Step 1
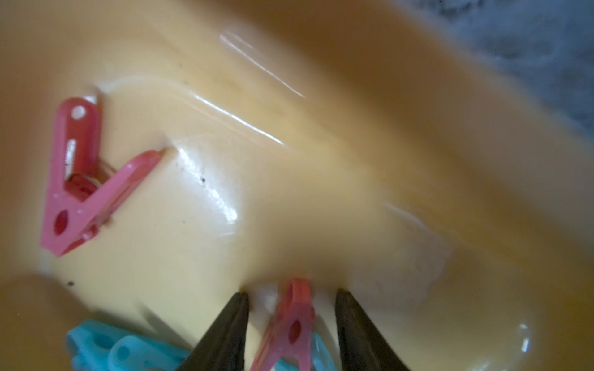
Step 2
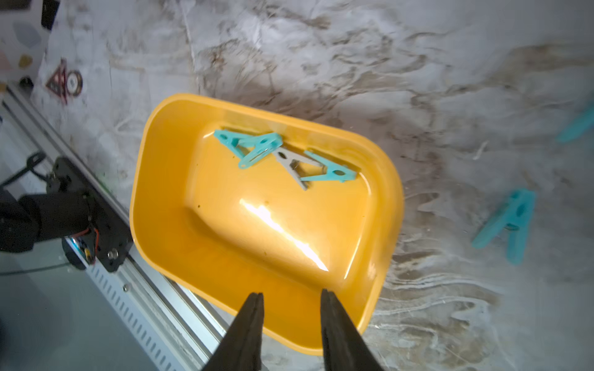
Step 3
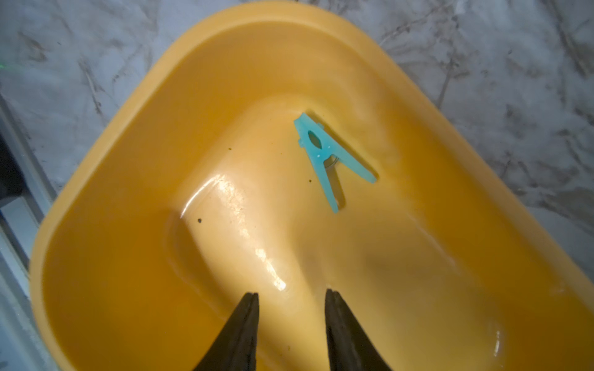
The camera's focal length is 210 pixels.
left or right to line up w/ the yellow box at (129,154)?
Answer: left
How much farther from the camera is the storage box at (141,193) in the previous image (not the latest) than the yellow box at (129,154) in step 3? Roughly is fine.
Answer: 14 centimeters
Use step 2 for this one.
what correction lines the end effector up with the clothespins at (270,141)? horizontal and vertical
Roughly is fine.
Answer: left by 2 centimeters, then up by 3 centimeters
